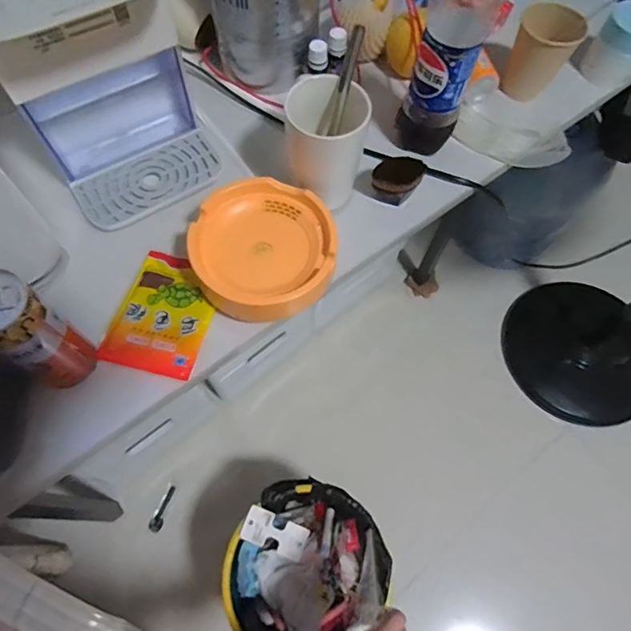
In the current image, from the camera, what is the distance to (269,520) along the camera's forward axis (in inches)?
31.65

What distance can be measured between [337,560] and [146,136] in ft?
2.301

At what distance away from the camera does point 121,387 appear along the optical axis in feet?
1.416

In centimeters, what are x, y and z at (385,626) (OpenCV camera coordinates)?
(8.3, 36.7, 56.8)

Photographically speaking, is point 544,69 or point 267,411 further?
point 267,411

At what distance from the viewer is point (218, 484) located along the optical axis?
1.070m

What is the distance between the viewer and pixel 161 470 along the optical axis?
1.058m

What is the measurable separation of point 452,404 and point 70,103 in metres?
1.103

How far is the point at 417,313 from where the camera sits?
125.7 centimetres

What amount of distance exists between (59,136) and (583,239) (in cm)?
120.3

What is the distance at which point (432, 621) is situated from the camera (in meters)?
1.574

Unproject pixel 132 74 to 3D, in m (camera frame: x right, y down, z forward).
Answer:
(-0.178, -0.235, 0.468)

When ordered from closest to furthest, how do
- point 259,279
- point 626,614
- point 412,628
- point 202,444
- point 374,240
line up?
1. point 259,279
2. point 374,240
3. point 202,444
4. point 626,614
5. point 412,628

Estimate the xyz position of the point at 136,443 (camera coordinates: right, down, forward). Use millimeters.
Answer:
(-354, 252, 952)

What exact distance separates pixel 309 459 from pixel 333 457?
0.076 m

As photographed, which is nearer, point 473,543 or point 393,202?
point 393,202

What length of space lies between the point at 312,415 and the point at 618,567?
0.994 meters

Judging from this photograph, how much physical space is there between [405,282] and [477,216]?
24.2 centimetres

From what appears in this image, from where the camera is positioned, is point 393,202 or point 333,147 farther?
point 393,202

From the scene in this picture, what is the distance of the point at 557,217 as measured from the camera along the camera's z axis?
1063 mm

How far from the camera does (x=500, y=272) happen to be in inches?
49.12

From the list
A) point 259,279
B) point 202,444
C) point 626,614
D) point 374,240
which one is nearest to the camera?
point 259,279

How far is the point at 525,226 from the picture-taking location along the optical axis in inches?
42.49
